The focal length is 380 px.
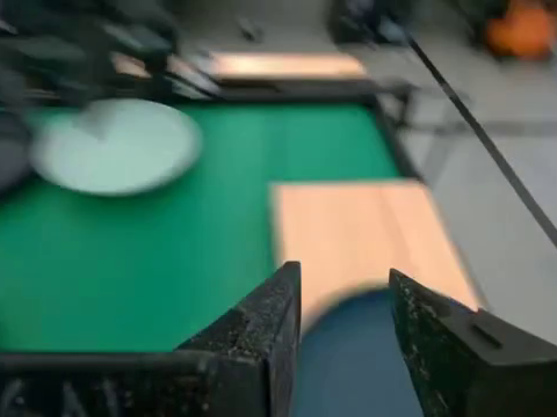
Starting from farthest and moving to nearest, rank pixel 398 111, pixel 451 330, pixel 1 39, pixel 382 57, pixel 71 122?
pixel 382 57 → pixel 398 111 → pixel 71 122 → pixel 1 39 → pixel 451 330

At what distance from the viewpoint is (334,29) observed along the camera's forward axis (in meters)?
2.572

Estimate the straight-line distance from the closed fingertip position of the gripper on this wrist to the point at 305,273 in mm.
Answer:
266

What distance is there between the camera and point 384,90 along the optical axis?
0.641 meters

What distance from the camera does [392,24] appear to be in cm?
251.8

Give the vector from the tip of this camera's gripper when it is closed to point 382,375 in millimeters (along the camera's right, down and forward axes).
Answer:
(66, 117, 189)

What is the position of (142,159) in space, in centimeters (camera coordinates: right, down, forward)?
(-18.8, -6.8, 53.3)

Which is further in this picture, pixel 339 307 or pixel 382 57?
pixel 382 57

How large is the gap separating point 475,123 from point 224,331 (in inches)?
90.56

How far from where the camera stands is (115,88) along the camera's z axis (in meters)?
0.620

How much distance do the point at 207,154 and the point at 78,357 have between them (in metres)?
0.527

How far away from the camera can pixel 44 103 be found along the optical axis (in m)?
0.600

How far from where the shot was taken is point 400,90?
25.21 inches

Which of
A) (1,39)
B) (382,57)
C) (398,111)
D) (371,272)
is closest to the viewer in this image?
(1,39)

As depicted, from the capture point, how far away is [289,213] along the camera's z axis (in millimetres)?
421

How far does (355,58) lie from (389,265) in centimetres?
236.3

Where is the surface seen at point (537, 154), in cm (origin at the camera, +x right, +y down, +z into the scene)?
(136.2, -28.4, 187.1)

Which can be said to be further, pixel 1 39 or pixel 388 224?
pixel 388 224

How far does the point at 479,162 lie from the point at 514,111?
24.41 inches

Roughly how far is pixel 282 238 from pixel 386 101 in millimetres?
372

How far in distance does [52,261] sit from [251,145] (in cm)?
29.5

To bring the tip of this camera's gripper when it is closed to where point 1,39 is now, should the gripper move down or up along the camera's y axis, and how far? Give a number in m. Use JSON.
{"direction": "up", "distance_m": 0.140}

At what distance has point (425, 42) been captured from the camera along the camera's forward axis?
103.99 inches

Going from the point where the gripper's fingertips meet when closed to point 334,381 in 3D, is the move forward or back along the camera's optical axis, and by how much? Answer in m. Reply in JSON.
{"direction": "forward", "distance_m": 0.185}

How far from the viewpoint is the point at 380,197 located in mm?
443

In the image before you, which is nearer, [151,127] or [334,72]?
[151,127]

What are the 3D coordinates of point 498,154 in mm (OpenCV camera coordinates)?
(1133, -279, 1854)
